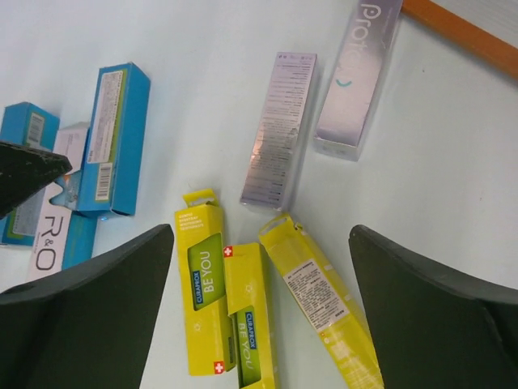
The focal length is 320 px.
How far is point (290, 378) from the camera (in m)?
0.288
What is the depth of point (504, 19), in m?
0.308
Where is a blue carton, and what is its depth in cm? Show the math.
Position in the image: (116, 137)
Endpoints: (88, 136), (142, 143)
Span in the image = √((142 - 88)² + (143 - 136)²) = 54 px
Real span ≈ 6.2 cm
Distance from the camera = focal length · real span / span in the image = 320 · 6.2 / 54 = 36.7 cm
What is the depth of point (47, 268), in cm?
34.6
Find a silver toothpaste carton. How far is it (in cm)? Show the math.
Position in the image: (341, 127)
Endpoints: (336, 69), (377, 80)
Span in the image = √((377 - 336)² + (80 - 69)²) = 42 px
Real span ≈ 4.2 cm
Distance from the camera = focal length · real span / span in the image = 320 · 4.2 / 42 = 32.0 cm
